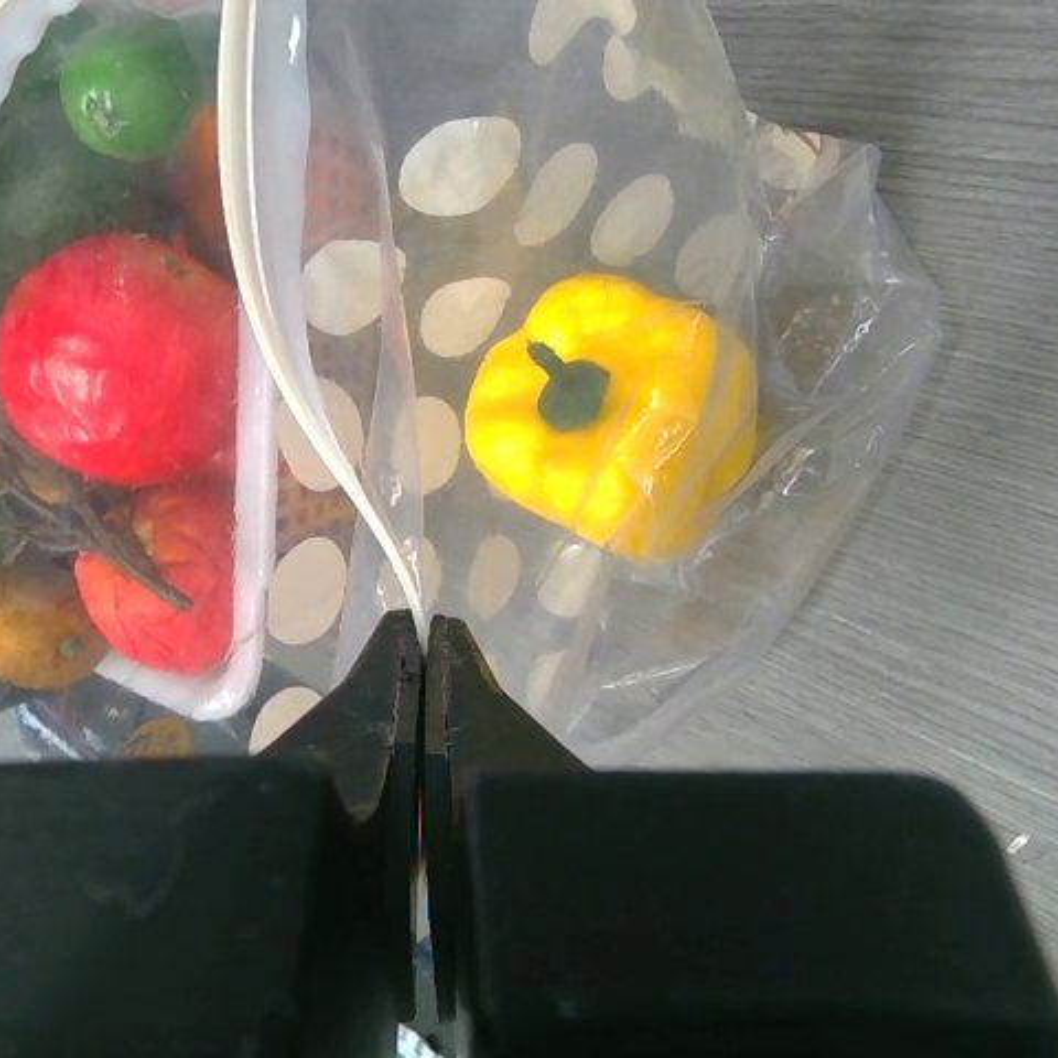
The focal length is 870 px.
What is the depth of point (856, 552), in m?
0.276
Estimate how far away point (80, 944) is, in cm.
3.1
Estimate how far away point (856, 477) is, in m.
0.272
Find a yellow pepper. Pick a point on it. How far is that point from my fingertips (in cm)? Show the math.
Where the fingertips would meet: pixel (428, 632), depth ≈ 14.9 cm
Yellow pepper: pixel (609, 413), depth ≈ 22.5 cm
Forward = object depth - fingertip depth = 22.5 - 14.9 = 7.6 cm
Right of the fingertips ≈ 4.6 cm
Down from the fingertips ≈ -4.8 cm
Straight-line distance = √(forward² + right² + down²) = √(7.6² + 4.6² + (-4.8)²) = 10.1 cm
